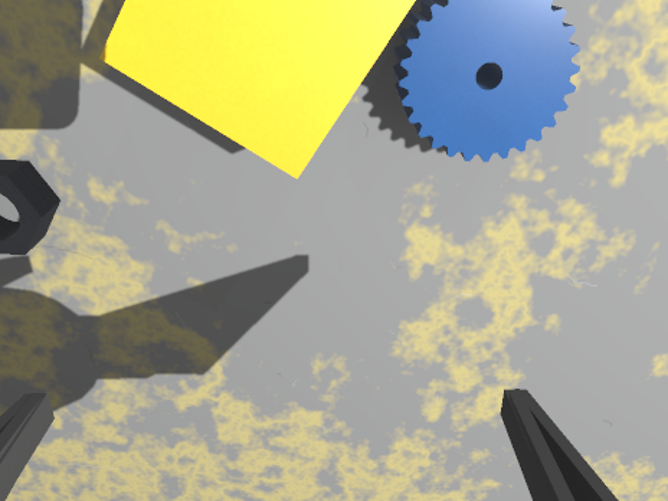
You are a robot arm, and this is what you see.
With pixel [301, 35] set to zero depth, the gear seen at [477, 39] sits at 0.025 meters.
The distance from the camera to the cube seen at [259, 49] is 0.118 meters.
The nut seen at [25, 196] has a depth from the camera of 0.170 meters.
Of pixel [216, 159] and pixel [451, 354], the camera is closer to pixel [216, 159].
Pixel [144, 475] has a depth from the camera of 0.241 meters.
